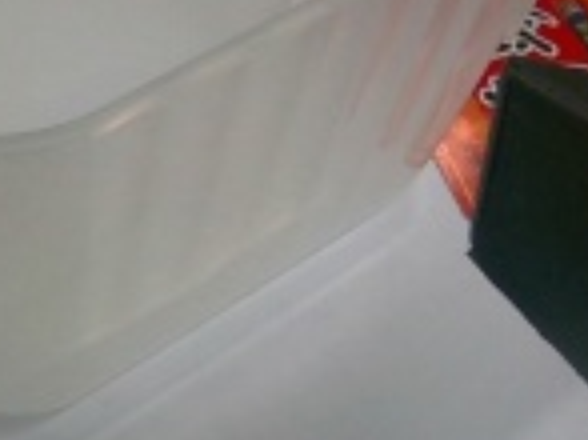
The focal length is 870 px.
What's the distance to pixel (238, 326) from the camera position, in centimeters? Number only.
19.4
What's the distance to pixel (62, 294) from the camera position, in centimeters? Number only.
12.8
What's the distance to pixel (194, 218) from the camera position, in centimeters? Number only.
13.9
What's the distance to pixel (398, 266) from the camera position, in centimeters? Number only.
21.3
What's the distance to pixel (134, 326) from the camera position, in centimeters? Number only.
16.0
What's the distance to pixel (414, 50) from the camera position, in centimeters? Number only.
15.4
